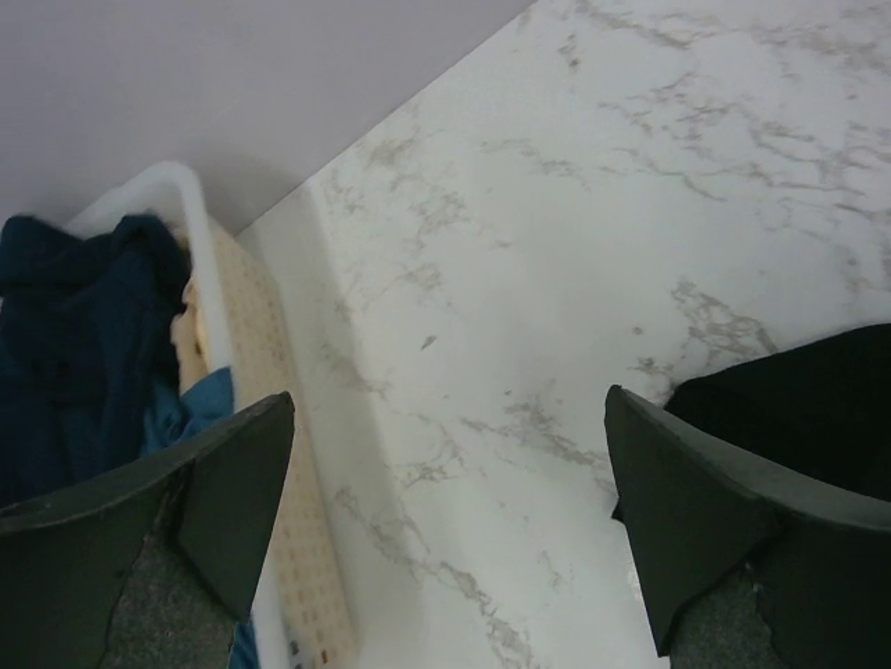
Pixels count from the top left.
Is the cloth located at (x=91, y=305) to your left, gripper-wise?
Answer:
yes
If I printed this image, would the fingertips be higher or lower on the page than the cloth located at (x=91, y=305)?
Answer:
lower
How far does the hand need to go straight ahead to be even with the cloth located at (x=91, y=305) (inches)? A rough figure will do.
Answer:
about 5 inches
